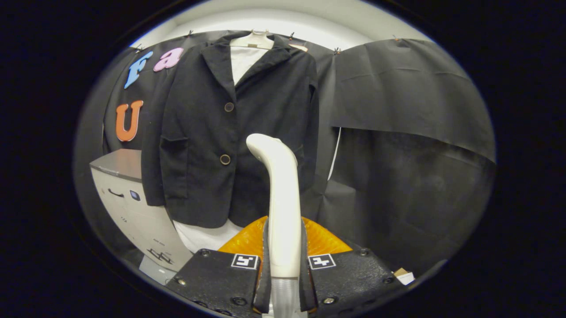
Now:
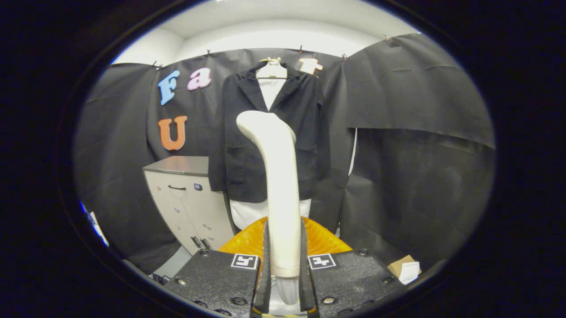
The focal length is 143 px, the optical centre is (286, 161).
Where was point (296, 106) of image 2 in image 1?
[279, 83]
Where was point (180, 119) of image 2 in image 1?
[136, 105]
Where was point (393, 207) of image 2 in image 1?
[382, 222]
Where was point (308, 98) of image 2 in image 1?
[299, 76]
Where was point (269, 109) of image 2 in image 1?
[236, 83]
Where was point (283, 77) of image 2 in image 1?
[267, 48]
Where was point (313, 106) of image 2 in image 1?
[304, 88]
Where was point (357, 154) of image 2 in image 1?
[338, 158]
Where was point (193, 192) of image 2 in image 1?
[130, 200]
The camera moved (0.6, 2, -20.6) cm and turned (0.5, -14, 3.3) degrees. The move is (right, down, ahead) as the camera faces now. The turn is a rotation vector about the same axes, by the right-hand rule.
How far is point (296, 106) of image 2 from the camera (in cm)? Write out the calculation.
Match in image 1: (279, 83)
Lens distortion: too large to triangulate
Depth by eye ≈ 50.8 cm
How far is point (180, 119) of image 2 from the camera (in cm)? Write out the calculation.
Match in image 1: (136, 105)
Lens distortion: too large to triangulate
Depth by eye ≈ 82.3 cm
